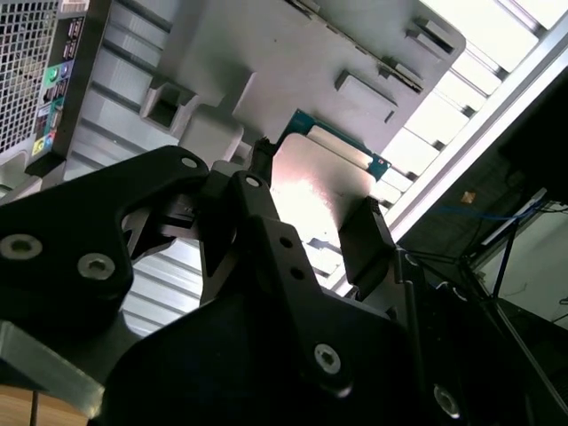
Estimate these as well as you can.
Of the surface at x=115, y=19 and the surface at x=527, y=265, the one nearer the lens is the surface at x=115, y=19.
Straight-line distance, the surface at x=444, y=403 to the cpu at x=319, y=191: 10 cm.
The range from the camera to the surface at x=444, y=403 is 7 cm.
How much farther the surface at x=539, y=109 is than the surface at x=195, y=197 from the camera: 104 cm.
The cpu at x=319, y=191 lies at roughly 15 cm from the camera.
